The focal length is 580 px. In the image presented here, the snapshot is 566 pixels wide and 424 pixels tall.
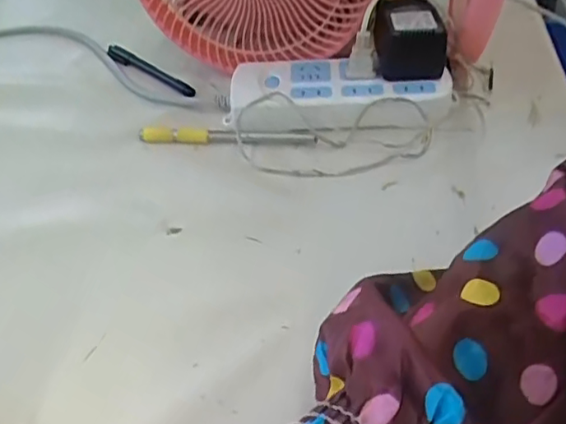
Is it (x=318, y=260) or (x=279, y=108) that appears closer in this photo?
(x=318, y=260)

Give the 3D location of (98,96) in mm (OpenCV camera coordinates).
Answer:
(-182, -114, 570)

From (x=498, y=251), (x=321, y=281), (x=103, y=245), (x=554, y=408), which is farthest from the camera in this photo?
(x=103, y=245)

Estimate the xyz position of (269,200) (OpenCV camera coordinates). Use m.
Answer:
(-0.010, -0.009, 0.432)

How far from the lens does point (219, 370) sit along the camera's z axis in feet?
1.099

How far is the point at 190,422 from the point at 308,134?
0.824 feet

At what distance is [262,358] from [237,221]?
0.371 ft

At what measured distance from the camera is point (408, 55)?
500 millimetres

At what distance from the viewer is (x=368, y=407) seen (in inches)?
8.78

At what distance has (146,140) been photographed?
498mm

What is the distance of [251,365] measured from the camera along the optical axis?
0.336 m

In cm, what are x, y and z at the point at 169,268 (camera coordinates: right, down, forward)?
(-7.7, 3.8, 39.4)

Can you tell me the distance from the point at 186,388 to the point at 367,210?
17.8 cm

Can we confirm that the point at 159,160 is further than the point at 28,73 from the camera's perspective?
No

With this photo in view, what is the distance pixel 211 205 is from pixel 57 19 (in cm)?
51.3

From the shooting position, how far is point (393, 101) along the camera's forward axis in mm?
477

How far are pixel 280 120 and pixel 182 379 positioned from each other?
23.2cm

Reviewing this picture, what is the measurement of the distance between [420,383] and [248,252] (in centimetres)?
20.1

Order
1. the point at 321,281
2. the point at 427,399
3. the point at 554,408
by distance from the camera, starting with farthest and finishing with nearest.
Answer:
the point at 321,281 → the point at 554,408 → the point at 427,399

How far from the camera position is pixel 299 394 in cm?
31.7

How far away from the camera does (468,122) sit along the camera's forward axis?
47.8cm

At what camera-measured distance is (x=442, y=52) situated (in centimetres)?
50.1
